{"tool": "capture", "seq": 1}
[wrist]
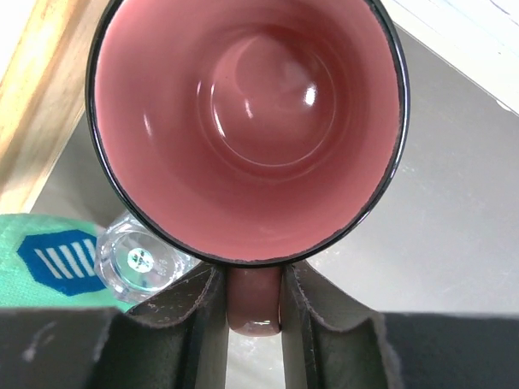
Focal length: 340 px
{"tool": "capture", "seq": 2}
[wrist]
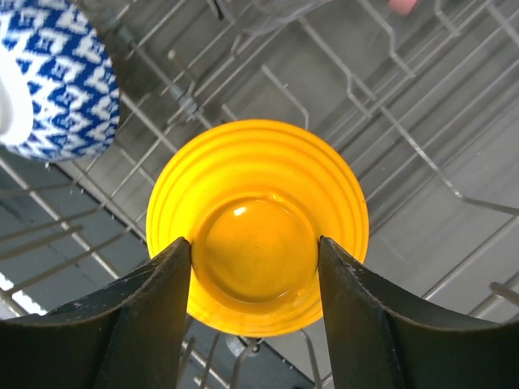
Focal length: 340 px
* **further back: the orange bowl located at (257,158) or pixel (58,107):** pixel (58,107)
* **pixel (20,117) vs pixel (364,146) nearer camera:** pixel (20,117)
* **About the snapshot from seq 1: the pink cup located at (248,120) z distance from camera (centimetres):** 13.0
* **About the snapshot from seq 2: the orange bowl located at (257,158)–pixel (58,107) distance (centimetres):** 13.4
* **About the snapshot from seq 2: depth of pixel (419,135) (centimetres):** 29.4
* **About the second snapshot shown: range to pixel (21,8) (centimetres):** 18.9
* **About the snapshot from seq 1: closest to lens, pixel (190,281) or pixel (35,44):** pixel (190,281)
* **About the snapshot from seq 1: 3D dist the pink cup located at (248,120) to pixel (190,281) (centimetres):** 6.6
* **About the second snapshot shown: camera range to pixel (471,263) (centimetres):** 30.1
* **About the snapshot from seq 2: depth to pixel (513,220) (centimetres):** 29.6
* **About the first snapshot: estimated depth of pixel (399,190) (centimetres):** 20.4
